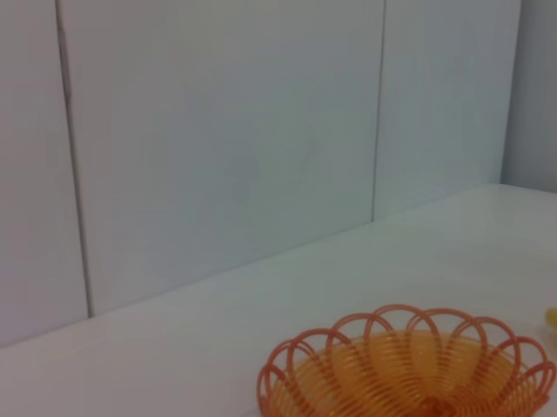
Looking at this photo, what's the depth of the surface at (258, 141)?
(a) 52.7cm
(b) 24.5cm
a

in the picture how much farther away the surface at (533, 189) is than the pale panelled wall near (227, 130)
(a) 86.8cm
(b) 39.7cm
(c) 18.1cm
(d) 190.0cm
b

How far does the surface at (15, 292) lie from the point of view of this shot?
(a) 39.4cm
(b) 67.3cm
a

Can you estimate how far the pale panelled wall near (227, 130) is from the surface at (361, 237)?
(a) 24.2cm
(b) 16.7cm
a

